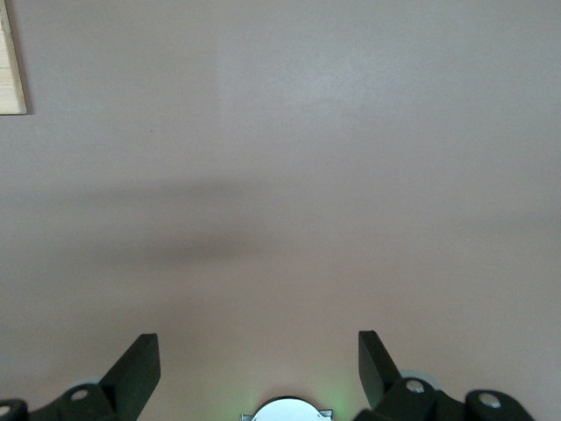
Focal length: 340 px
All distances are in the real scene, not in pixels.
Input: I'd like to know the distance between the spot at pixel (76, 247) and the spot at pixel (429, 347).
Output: 0.673 m
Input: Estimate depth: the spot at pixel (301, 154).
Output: 0.555 m
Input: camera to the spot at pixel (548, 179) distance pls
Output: 0.583 m
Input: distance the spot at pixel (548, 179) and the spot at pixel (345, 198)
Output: 0.356 m
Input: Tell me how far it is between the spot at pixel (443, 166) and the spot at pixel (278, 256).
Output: 0.320 m
